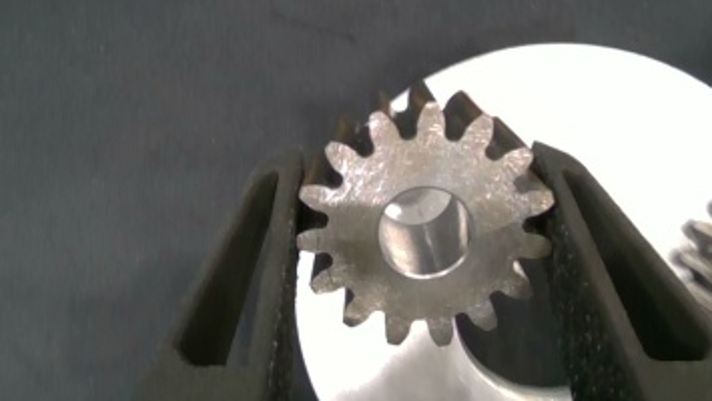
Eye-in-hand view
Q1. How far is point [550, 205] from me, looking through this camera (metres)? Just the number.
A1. 0.103

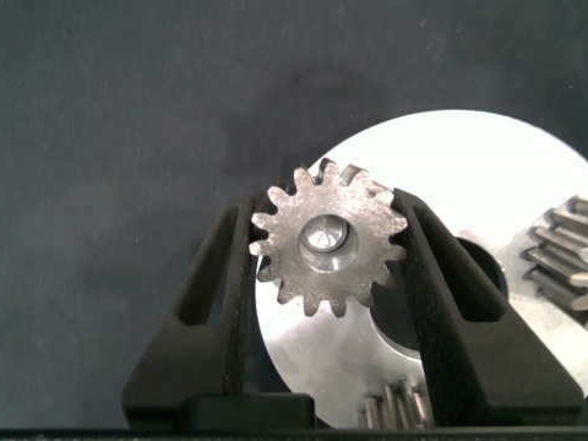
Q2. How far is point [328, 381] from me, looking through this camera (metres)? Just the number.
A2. 0.159

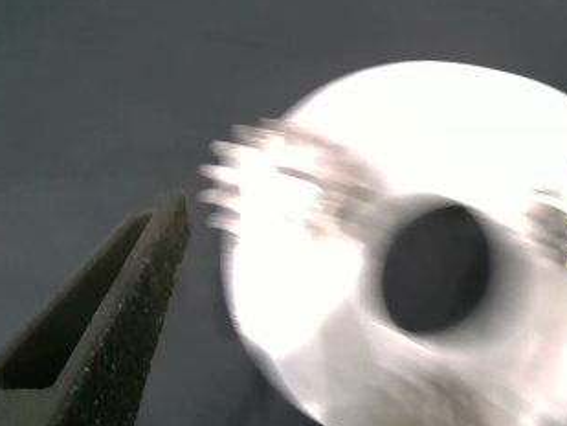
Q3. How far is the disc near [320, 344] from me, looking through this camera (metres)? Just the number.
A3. 0.212

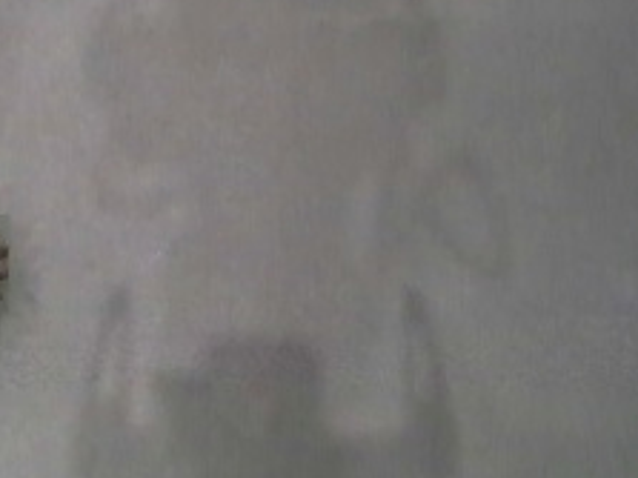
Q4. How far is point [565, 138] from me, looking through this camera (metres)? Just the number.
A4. 0.358

